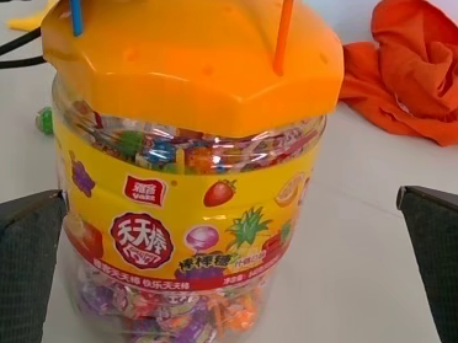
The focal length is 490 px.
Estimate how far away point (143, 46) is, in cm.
18.4
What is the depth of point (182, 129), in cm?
19.9
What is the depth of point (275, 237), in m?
0.253
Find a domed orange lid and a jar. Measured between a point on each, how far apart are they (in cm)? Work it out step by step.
Domed orange lid: at (175, 47), depth ≈ 18.4 cm
Jar: at (186, 191), depth ≈ 20.8 cm
Offset across the image ≈ 5.5 cm
Depth offset = 20.8 - 18.4 = 2.4 cm
Distance = √(offset across the image² + depth offset²) = √(5.5² + 2.4²) = 6.0 cm
